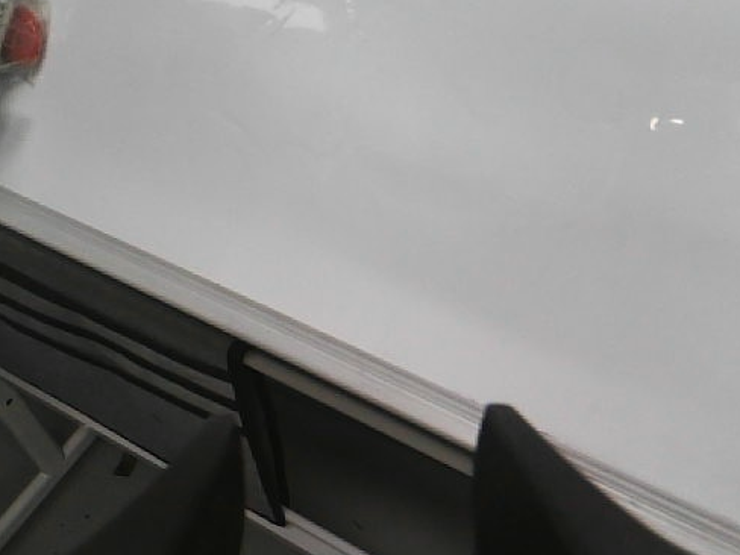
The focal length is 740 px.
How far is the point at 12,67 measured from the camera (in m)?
0.377

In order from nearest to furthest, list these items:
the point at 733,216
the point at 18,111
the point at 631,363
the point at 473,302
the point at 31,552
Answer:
the point at 733,216, the point at 631,363, the point at 473,302, the point at 18,111, the point at 31,552

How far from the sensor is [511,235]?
0.294 meters

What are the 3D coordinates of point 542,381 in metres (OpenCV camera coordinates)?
(0.069, 0.042, 0.301)

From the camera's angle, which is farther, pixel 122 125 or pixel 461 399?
pixel 122 125

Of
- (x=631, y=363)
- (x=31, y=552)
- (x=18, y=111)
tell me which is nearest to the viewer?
(x=631, y=363)

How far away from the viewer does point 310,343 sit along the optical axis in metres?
0.342

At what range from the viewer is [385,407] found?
33.2 centimetres

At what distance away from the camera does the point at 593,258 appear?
282 mm

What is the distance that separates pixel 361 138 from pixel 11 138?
204mm

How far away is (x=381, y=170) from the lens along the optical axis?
0.311 meters

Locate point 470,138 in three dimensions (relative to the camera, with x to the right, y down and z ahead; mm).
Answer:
(40, -55, 292)

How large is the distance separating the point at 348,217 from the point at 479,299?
0.067m

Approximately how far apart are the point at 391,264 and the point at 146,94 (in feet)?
0.478

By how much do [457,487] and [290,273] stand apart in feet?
0.636

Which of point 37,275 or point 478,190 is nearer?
point 478,190

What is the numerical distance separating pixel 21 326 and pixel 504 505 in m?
0.618

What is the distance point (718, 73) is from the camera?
9.92 inches

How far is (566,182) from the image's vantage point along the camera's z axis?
280 millimetres

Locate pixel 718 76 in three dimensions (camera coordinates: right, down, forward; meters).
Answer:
(0.117, -0.068, 0.252)

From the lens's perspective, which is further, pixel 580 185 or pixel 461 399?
pixel 461 399

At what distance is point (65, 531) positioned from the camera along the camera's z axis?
1.157m

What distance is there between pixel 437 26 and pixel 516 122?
49mm
